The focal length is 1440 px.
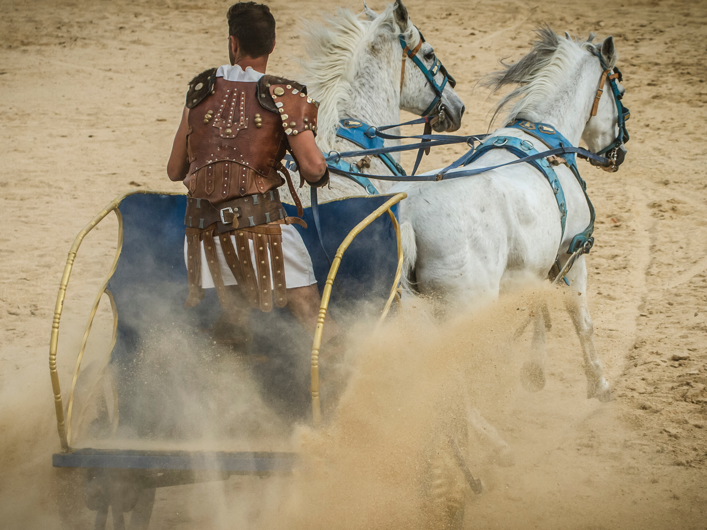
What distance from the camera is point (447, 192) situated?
6.84m

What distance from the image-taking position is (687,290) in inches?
429

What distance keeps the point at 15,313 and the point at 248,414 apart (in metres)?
4.89

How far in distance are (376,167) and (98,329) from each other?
295cm

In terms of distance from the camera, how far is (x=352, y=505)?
5886mm

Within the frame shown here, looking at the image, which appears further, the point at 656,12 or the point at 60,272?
the point at 656,12

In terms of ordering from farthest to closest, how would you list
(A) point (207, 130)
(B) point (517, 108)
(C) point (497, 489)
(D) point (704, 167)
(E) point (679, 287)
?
(D) point (704, 167) → (E) point (679, 287) → (B) point (517, 108) → (C) point (497, 489) → (A) point (207, 130)

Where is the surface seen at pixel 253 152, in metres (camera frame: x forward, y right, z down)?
(5.36, -0.37, -0.42)

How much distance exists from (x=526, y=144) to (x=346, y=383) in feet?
7.83

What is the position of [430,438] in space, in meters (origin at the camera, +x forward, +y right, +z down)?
(6.28, 0.34, 0.76)

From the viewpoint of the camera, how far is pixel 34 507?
257 inches

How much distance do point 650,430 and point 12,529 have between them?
360 centimetres

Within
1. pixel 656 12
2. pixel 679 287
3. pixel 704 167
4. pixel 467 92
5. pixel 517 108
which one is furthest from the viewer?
pixel 656 12

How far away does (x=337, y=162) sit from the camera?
7.20 m

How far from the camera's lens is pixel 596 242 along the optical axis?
12.6m

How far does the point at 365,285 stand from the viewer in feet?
19.8

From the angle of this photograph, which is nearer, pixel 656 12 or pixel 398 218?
pixel 398 218

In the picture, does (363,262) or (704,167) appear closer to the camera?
(363,262)

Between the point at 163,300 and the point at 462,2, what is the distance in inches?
822

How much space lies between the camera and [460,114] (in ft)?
29.2

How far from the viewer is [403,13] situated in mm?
7792

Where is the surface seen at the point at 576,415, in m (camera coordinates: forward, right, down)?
(8.39, 1.30, 0.88)

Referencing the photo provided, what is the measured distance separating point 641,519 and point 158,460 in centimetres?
262
